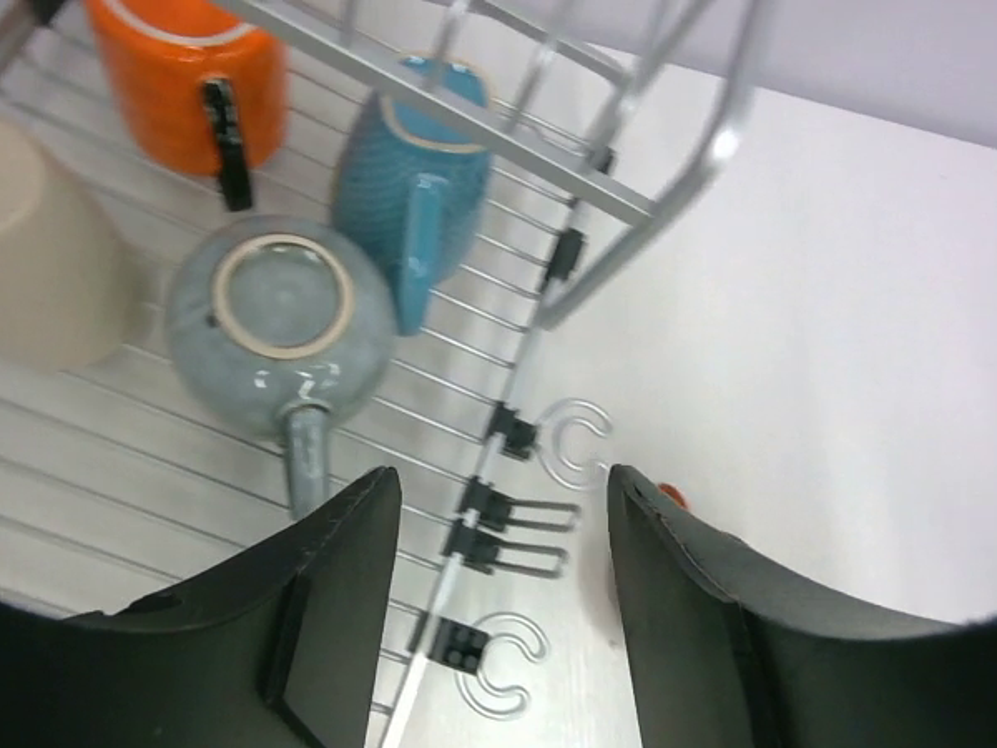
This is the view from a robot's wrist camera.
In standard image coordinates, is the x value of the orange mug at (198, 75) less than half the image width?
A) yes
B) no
A)
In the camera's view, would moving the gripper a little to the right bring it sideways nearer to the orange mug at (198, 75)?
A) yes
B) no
B)
